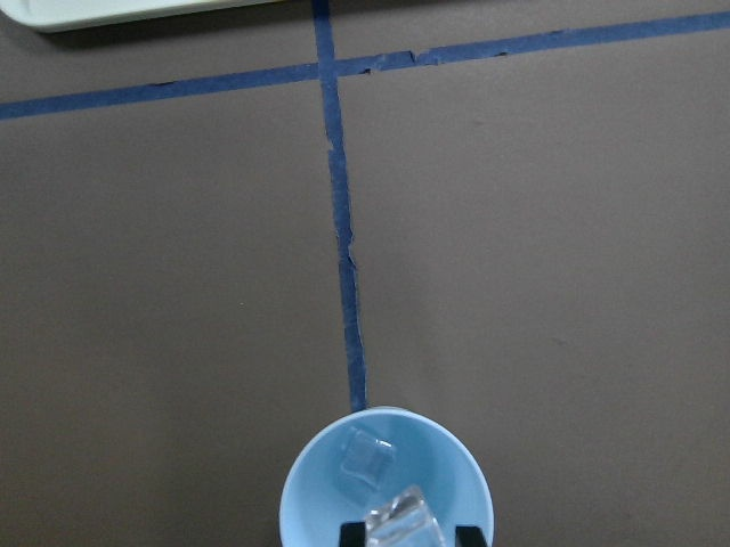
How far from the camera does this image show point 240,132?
296 millimetres

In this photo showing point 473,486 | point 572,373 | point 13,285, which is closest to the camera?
point 473,486

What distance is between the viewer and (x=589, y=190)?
28.2 centimetres

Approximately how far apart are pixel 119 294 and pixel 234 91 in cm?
13.0

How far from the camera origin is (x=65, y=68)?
305 mm

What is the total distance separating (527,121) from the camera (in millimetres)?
287

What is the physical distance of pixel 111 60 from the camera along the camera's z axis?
304mm

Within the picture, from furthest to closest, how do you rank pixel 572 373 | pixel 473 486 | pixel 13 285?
pixel 13 285, pixel 572 373, pixel 473 486

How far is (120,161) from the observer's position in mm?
297

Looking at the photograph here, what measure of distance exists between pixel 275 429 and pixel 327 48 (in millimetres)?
212

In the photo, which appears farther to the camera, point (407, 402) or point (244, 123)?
point (244, 123)

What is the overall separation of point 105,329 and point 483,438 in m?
0.21

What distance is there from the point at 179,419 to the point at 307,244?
116 millimetres

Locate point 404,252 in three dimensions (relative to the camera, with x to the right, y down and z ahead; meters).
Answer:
(0.020, -0.010, 0.284)

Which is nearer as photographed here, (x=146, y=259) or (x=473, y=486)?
(x=473, y=486)

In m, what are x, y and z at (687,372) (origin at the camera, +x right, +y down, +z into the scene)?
(0.164, 0.051, 0.269)

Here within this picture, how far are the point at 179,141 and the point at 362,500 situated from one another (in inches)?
8.50

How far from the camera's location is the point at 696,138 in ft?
0.93

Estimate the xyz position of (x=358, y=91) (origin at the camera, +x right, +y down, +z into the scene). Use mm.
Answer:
(-4, -101, 294)

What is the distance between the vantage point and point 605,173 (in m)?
0.28

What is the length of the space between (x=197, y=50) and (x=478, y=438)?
0.867ft

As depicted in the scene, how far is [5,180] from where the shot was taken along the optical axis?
0.984ft

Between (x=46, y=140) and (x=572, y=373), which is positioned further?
(x=46, y=140)
